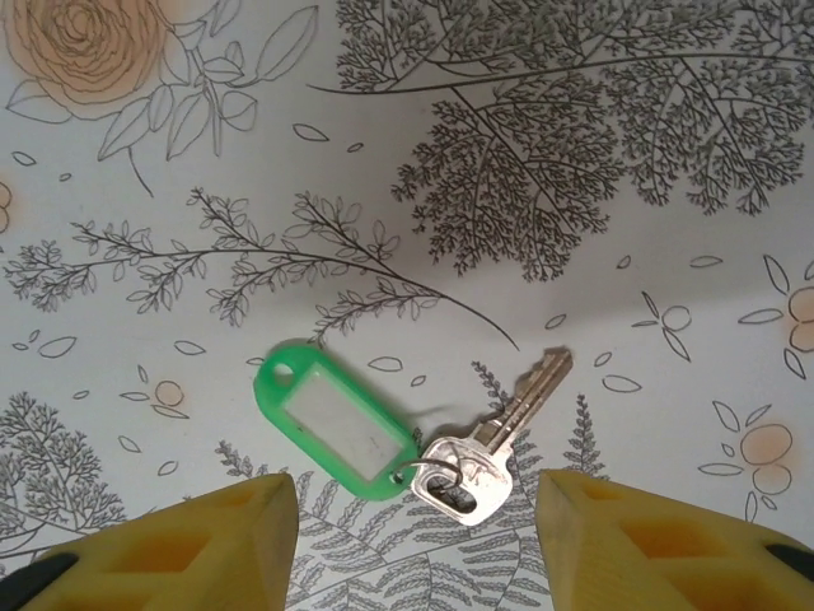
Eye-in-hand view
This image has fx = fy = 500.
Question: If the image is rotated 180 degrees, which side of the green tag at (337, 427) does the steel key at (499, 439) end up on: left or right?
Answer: Left.

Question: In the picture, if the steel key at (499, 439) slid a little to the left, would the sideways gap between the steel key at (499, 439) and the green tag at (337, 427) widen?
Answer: No.

